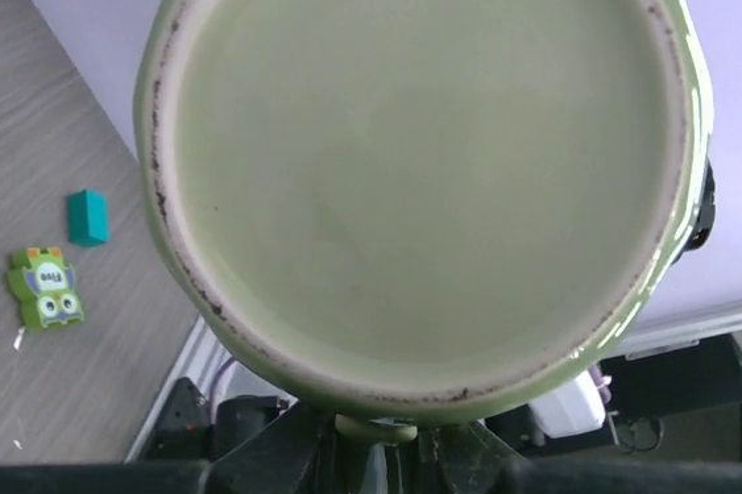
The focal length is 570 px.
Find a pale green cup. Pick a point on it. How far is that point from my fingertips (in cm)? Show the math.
Where the fingertips would meet: pixel (376, 364), depth: about 14.9 cm
Pale green cup: pixel (422, 137), depth: about 7.3 cm
Ahead = object depth - fingertip depth = 7.3 - 14.9 = -7.6 cm
Right of the fingertips: about 0.7 cm
Down from the fingertips: about -3.8 cm
Total distance = sqrt(ahead^2 + right^2 + down^2) = sqrt((-7.6)^2 + 0.7^2 + (-3.8)^2) = 8.5 cm
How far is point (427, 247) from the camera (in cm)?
7.6
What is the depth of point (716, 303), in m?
0.787
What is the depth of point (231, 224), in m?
0.076
